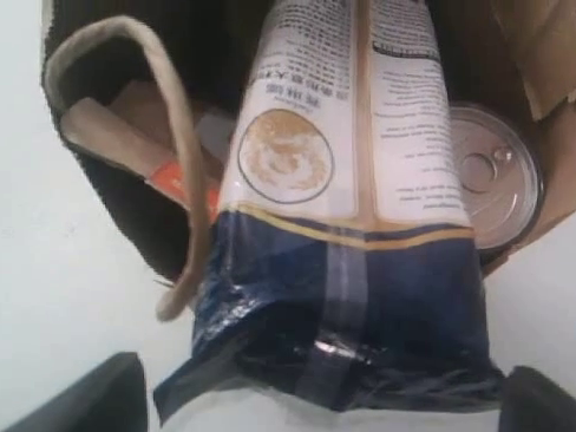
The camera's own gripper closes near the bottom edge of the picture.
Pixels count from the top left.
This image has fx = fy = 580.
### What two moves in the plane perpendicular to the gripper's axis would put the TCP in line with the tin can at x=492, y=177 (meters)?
right by 0.058 m, up by 0.027 m

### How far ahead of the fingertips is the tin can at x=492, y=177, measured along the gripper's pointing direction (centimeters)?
10.0 cm

